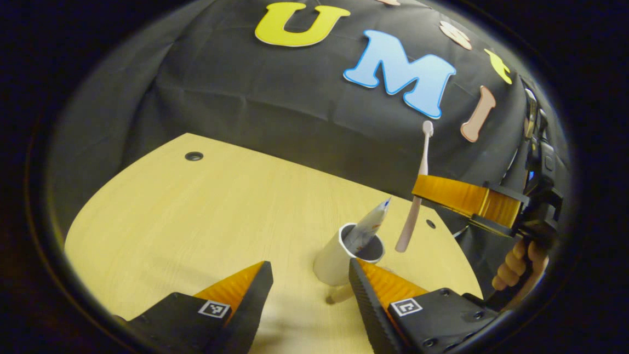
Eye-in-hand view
[request] Of the two, the white-and-blue toothpaste tube located at (370, 227) and the pale yellow wood-grain bench located at (190, 222), which is closest to the camera? Reply in plain English.
[reply] In the comparison between the white-and-blue toothpaste tube located at (370, 227) and the pale yellow wood-grain bench located at (190, 222), the closer to the camera is the white-and-blue toothpaste tube.
[request] Where along the depth axis is the white cylindrical plastic cup located at (343, 255), counting from the camera in cm? Reply in plain English.
[reply] From the lens, the white cylindrical plastic cup located at (343, 255) is about 21.8 centimetres away.
[request] Work out how far the white-and-blue toothpaste tube located at (370, 227) is from the white cylindrical plastic cup located at (343, 255). Use cm. Reply in plain English.
[reply] The distance of the white-and-blue toothpaste tube located at (370, 227) from the white cylindrical plastic cup located at (343, 255) is about 5.8 centimetres.
[request] what depth is the spot at pixel (253, 166) at
Use cm. Reply in plain English.
[reply] The photo places the spot at pixel (253, 166) at a depth of 52.6 centimetres.
[request] is the spot at pixel (177, 129) further away than 40 centimetres from cam
[reply] yes
